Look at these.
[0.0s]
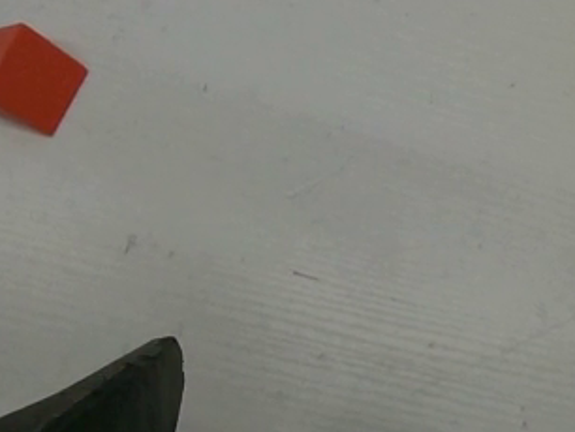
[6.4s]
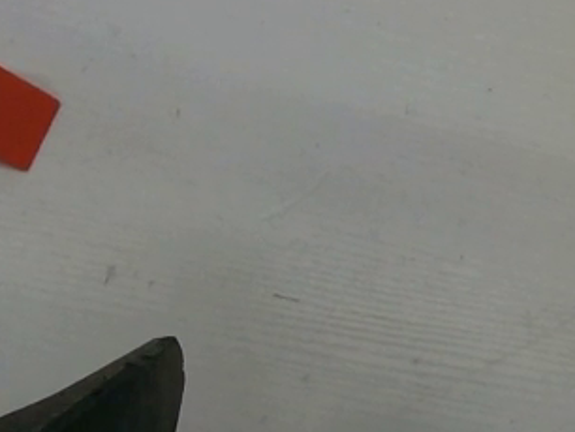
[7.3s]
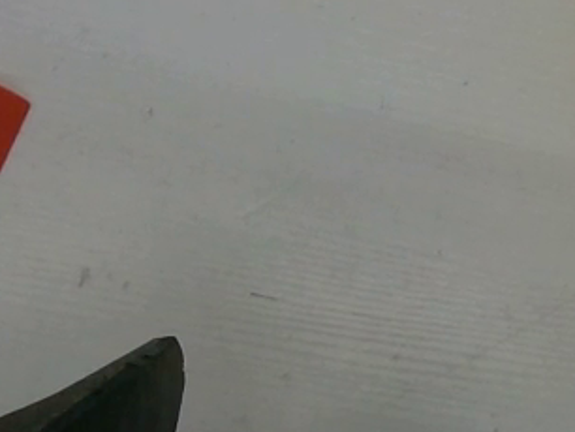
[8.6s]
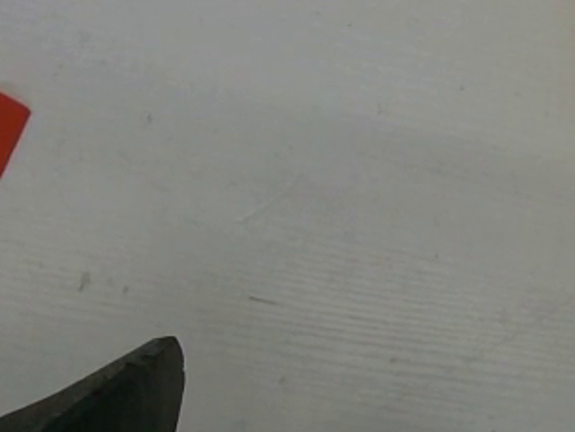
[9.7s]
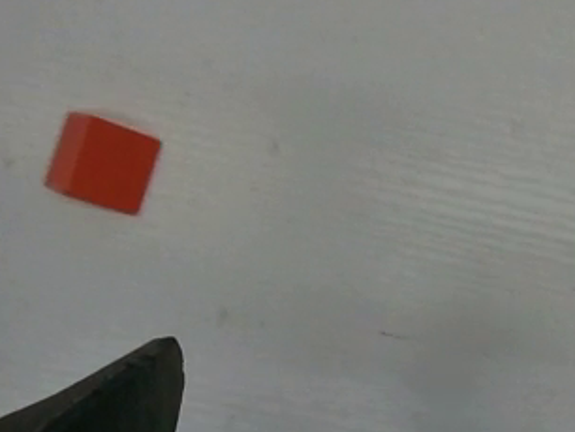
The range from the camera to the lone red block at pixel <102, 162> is 270 mm.
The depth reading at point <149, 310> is 276 mm.
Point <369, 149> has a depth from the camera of 263 mm.
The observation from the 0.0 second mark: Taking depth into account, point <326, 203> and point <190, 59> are 75 mm apart.
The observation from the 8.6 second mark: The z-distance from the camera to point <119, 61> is 292 mm.
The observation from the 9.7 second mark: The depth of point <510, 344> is 246 mm.
